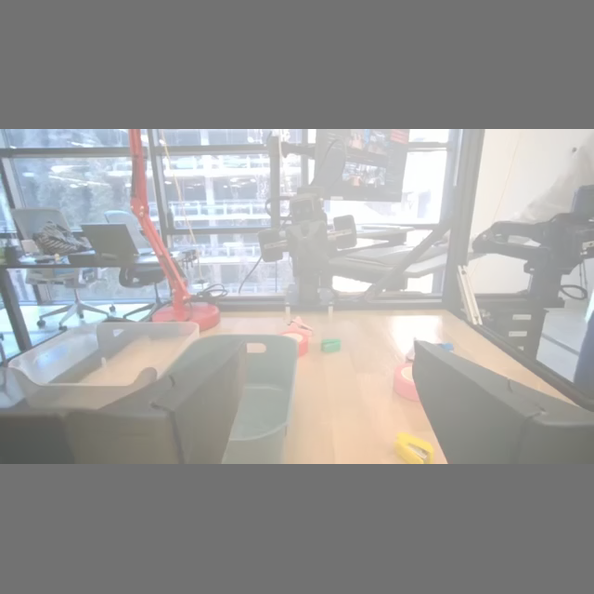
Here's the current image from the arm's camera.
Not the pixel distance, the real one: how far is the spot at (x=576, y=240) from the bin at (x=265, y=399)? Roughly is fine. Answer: Approximately 80 cm.
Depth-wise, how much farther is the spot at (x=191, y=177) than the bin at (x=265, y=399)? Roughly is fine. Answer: Approximately 283 cm.
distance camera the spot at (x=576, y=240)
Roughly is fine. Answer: Approximately 70 cm.
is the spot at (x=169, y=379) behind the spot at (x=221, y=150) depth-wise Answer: No.
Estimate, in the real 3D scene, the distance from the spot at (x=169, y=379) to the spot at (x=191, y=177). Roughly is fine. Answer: Approximately 363 cm.
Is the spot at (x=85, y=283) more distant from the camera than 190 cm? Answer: Yes.
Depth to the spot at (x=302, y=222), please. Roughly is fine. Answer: Approximately 59 cm.
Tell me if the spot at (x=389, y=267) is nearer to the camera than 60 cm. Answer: No.
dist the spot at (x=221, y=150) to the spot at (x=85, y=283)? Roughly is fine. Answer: Approximately 200 cm.
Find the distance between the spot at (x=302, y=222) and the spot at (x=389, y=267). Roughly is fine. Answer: Approximately 42 cm.
